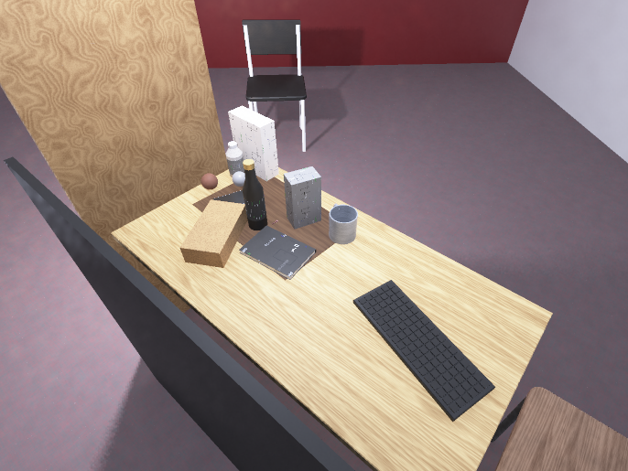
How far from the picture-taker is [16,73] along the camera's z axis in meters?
1.017

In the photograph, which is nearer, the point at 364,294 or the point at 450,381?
the point at 450,381

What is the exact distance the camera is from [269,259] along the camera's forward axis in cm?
107.0

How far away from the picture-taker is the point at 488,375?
2.712ft

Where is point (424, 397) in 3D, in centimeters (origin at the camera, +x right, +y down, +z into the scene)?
(24.0, 35.3, 79.4)

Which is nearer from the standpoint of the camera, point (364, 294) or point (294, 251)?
point (364, 294)

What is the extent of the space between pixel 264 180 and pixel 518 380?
0.997 metres

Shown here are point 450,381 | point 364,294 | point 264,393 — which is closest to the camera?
point 264,393

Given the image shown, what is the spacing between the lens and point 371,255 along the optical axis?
1.098 m

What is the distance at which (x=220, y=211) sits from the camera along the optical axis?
3.769ft

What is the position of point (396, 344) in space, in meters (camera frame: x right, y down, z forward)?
(0.196, 0.257, 0.869)

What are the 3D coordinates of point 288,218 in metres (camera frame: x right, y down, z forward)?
(-0.080, -0.055, 1.198)

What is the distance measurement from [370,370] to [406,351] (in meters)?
0.097

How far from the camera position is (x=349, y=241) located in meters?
1.127

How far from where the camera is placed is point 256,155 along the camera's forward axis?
4.319 ft

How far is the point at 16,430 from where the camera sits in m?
1.556

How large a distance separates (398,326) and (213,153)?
1116mm

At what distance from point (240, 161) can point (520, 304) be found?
3.268 feet

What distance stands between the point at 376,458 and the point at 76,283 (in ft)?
6.560

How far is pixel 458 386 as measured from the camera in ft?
2.612

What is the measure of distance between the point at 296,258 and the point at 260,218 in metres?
0.179

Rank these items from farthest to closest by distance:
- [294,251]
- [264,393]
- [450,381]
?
[294,251] > [450,381] > [264,393]
